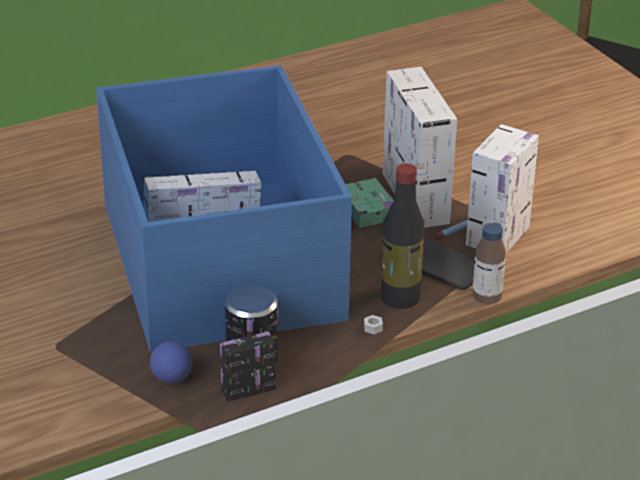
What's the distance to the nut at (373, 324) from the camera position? 2.46 metres
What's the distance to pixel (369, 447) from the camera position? 1.95 metres
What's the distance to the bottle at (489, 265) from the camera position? 2.47 metres
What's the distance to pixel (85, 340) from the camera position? 2.42 metres
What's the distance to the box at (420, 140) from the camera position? 2.57 metres
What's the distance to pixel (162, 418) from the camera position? 2.29 metres
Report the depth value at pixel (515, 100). 3.02 metres
